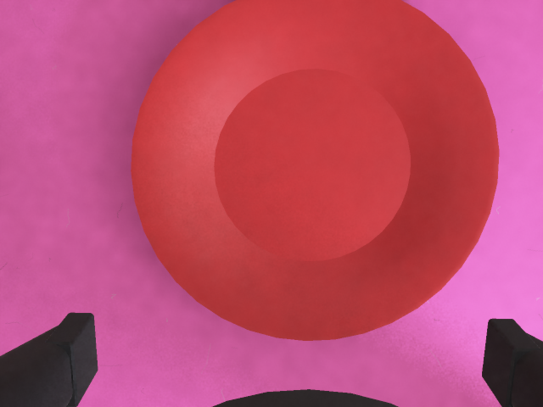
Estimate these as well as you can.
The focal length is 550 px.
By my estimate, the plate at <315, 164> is 290mm from the camera.
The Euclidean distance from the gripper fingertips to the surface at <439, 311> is 203mm.
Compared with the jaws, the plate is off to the right.
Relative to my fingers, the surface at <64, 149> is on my left.
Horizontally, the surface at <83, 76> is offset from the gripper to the left.
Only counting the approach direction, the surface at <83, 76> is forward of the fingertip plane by 164mm.
